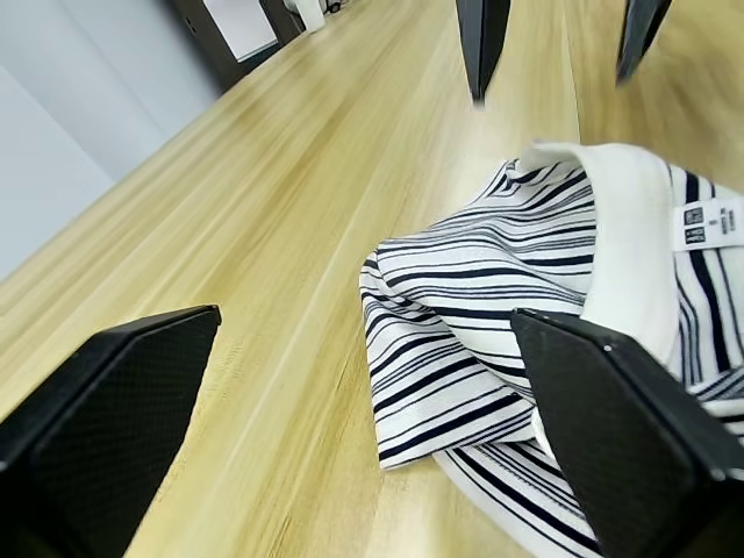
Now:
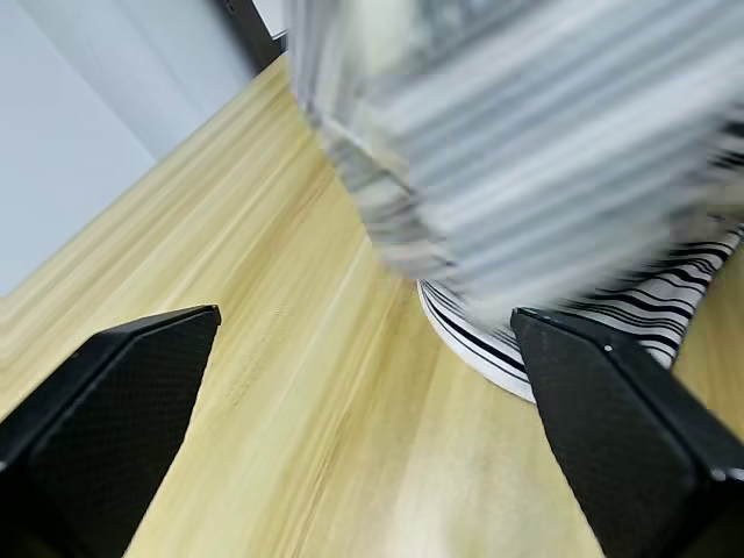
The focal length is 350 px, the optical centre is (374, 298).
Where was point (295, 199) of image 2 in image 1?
[244, 238]
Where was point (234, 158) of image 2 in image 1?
[184, 189]
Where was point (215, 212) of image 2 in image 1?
[158, 251]
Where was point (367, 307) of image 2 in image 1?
[314, 377]
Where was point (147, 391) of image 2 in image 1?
on the gripper
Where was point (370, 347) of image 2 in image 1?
[315, 431]
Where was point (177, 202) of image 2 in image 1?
[120, 239]
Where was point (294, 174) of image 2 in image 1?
[245, 210]
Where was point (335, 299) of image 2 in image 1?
[279, 365]
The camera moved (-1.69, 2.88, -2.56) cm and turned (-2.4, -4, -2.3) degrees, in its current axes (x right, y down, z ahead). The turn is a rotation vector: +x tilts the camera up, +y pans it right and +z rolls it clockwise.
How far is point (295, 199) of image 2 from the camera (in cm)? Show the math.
In image 1: (244, 238)
Lens distortion: small
Corrected for the turn = (244, 238) rotated by (2.4, 4, 2.3) degrees = (273, 220)
Disparity in x = 273 - 295 = -22 px
Pixels from centre = 273 - 374 = -101 px
Depth = (focal length · move right - pixels from centre · move ahead) / disparity = (350 · (-1.69) - (-101) · (-2.56)) / (-22) = (-591.5 - 258.56) / (-22) = -850.06 / (-22) = 38.6 cm
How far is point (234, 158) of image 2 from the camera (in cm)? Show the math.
In image 1: (184, 189)
Lens distortion: small
Corrected for the turn = (184, 189) rotated by (2.4, 4, 2.3) degrees = (217, 170)
Disparity in x = 217 - 234 = -17 px
Pixels from centre = 217 - 374 = -157 px
Depth = (focal length · move right - pixels from centre · move ahead) / disparity = (350 · (-1.69) - (-157) · (-2.56)) / (-17) = (-591.5 - 401.92) / (-17) = -993.42 / (-17) = 58.4 cm
